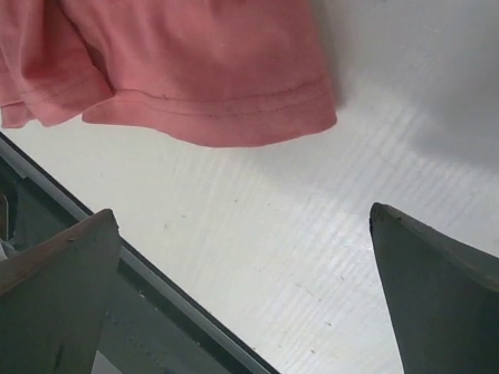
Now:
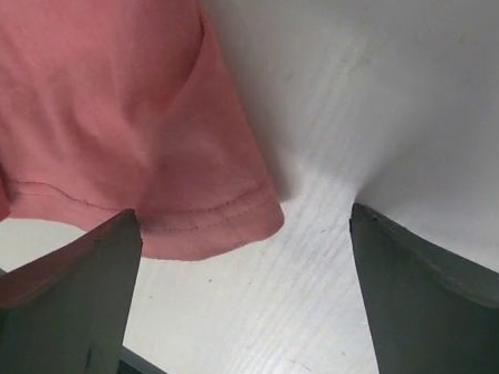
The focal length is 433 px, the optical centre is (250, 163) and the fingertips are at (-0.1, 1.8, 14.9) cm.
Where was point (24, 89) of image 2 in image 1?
[123, 4]
